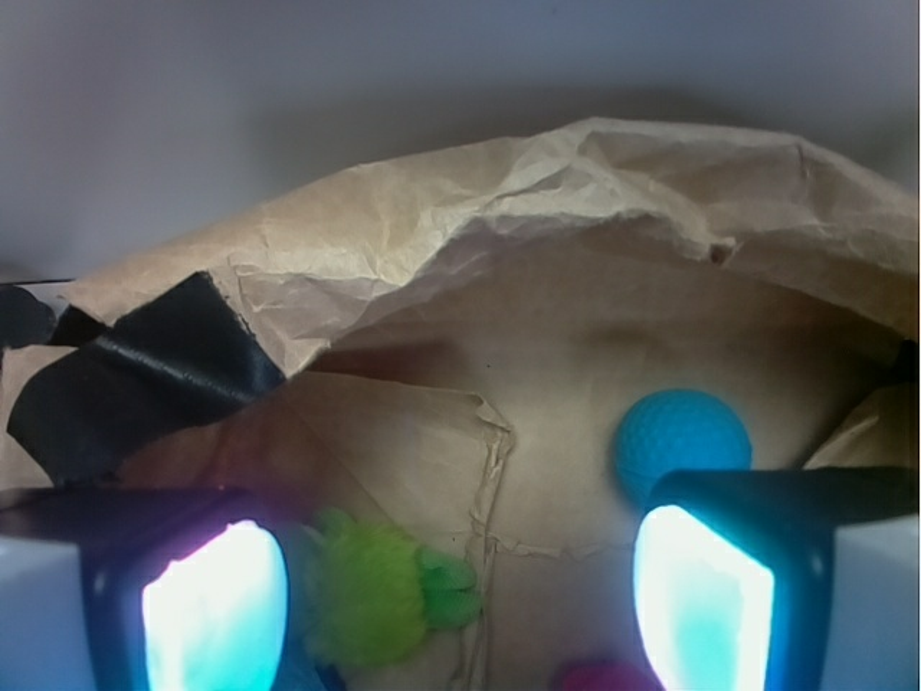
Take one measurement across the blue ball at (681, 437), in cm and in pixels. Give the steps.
Real span ~ 3.8 cm
Opposite edges: (613, 461), (737, 418)
Apparent span = sqrt((737 - 613)**2 + (461 - 418)**2) = 131 px
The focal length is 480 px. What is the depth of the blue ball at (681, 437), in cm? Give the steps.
Distance from the camera = focal length * real span / apparent span = 480 * 3.8 / 131 = 13.9 cm
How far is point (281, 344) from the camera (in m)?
0.081
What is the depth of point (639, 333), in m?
0.164
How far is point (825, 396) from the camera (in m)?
0.157
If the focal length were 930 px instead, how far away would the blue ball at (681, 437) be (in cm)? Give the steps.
Distance from the camera = focal length * real span / apparent span = 930 * 3.8 / 131 = 27.0 cm
